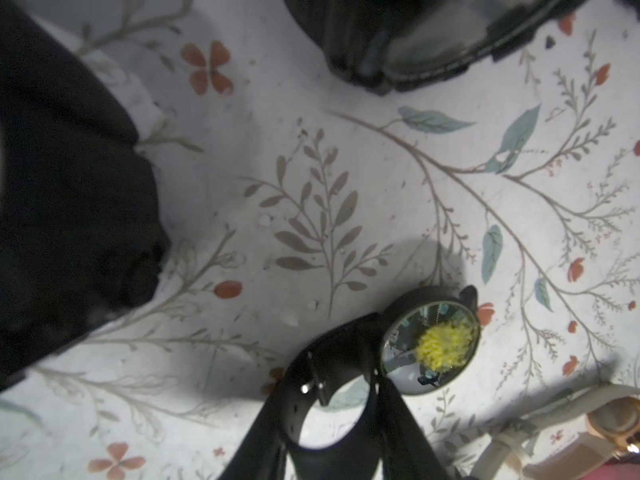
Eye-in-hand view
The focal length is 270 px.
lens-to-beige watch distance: 143 mm
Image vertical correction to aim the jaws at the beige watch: Down
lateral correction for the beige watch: Right
